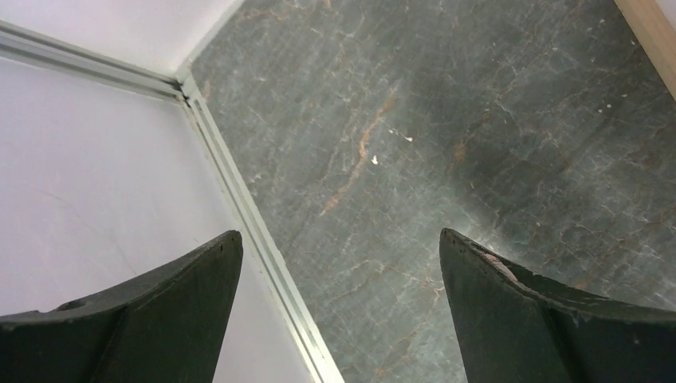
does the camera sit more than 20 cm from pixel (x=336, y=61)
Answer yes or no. yes
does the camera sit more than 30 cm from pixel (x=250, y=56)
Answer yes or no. yes
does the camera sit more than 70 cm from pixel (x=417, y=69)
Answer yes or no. no
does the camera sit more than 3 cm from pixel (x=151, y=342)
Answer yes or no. yes
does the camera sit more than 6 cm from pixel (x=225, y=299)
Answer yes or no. yes
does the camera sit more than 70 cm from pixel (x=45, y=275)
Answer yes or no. no
